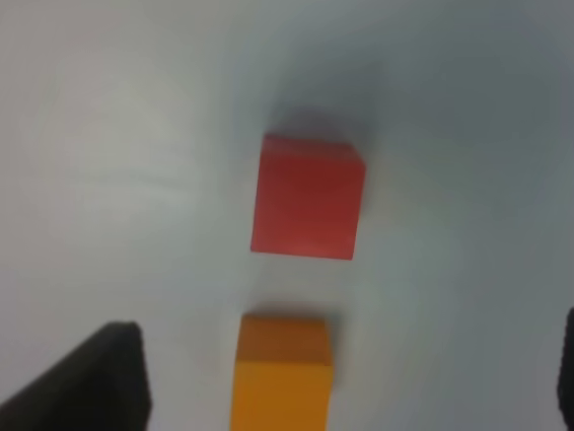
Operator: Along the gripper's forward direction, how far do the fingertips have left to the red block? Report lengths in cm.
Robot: About 11.8 centimeters
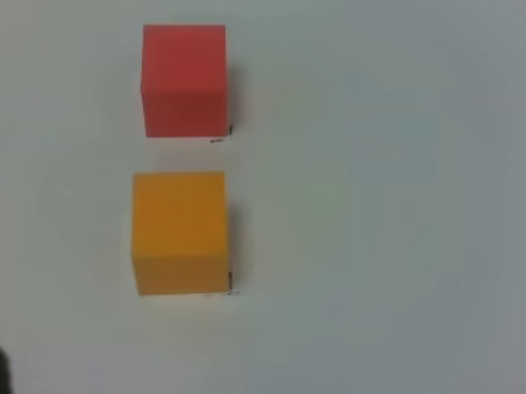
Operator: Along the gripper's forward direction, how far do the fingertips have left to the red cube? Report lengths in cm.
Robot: About 29.5 centimeters
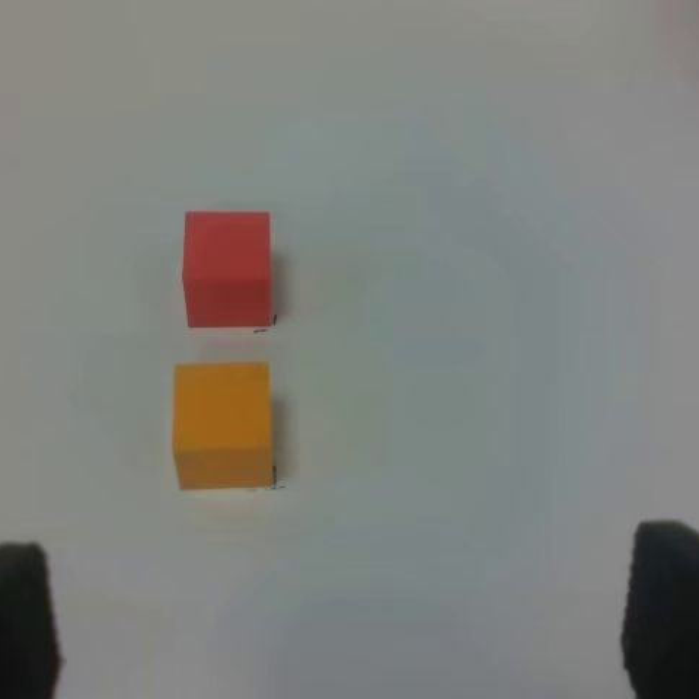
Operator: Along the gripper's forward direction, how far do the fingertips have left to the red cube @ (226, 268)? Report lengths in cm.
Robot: About 29.6 centimeters
